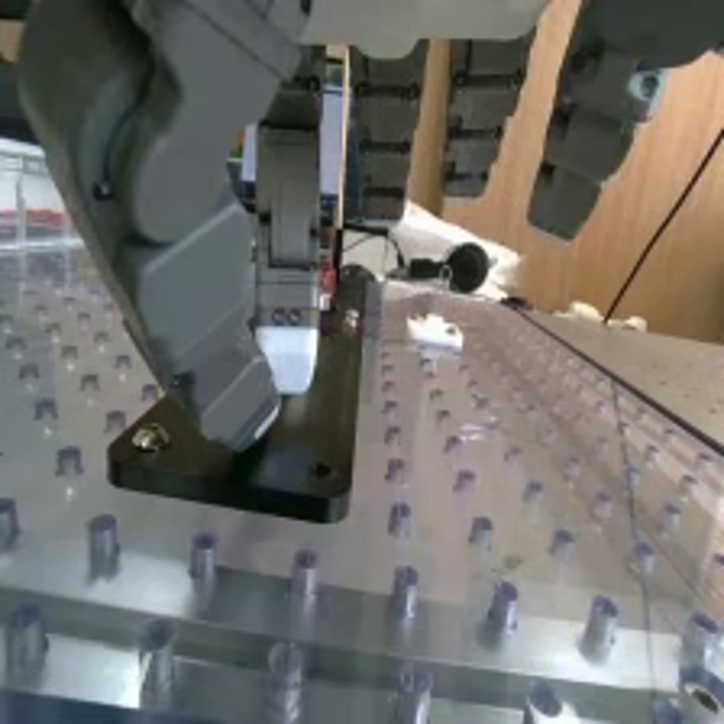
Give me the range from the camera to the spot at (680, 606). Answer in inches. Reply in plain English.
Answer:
The camera is separated from the spot at (680, 606) by 4.6 in.
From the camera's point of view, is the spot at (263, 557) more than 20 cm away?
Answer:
No
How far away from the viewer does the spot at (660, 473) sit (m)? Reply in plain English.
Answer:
The estimated depth of the spot at (660, 473) from the camera is 0.188 m.
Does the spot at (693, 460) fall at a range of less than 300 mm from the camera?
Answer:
Yes
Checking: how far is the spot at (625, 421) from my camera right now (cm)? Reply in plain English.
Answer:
Along the camera's viewing axis, the spot at (625, 421) is 23.9 cm out.
